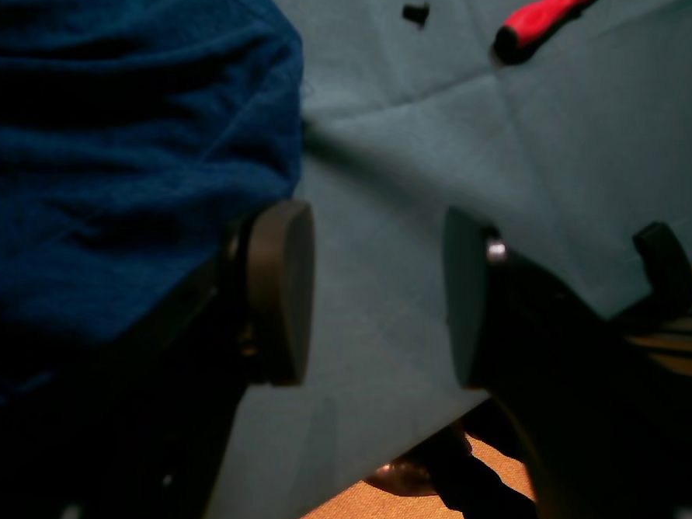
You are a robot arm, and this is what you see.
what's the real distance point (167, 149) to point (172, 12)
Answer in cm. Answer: Around 6.1 centimetres
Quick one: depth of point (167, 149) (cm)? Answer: Around 19.6 centimetres
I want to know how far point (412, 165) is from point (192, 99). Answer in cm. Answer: Around 11.3 centimetres
